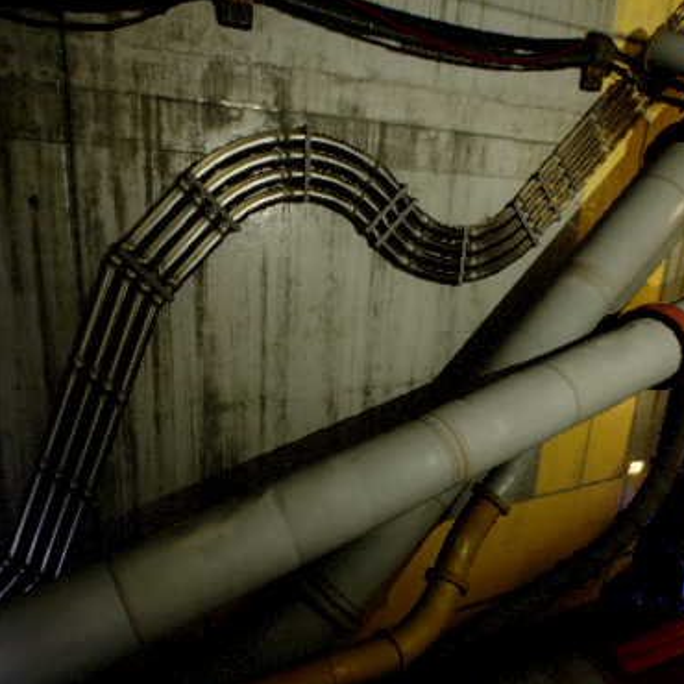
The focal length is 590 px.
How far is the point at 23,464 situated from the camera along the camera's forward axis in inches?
133

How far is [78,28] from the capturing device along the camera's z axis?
3.14m

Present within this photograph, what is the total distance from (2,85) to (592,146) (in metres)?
4.36

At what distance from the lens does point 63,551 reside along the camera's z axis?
11.5 feet

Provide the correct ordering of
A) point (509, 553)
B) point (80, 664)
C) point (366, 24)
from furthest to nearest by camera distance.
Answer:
point (509, 553)
point (366, 24)
point (80, 664)

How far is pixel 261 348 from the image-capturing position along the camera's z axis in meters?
4.07

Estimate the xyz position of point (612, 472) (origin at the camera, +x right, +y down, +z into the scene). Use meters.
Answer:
(2.88, 1.44, 6.52)

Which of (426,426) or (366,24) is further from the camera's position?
(366,24)

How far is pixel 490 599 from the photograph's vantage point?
233 inches

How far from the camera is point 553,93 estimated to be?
4.99m

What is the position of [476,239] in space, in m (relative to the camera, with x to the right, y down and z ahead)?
(1.03, -0.77, 4.88)

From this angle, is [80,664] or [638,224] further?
[638,224]

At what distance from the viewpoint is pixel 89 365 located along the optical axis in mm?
3434

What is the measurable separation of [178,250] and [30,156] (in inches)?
35.8

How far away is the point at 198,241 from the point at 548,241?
3.09m

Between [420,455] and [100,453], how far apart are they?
6.43 feet

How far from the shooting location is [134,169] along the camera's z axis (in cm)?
344

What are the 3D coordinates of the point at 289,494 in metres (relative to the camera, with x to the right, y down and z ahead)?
(-0.29, 0.84, 3.12)

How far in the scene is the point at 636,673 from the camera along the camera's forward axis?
525 cm

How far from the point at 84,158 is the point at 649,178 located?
4.15 meters

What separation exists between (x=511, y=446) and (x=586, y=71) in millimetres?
3139

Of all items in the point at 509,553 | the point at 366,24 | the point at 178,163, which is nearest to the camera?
the point at 178,163

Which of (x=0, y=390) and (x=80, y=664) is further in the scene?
(x=0, y=390)
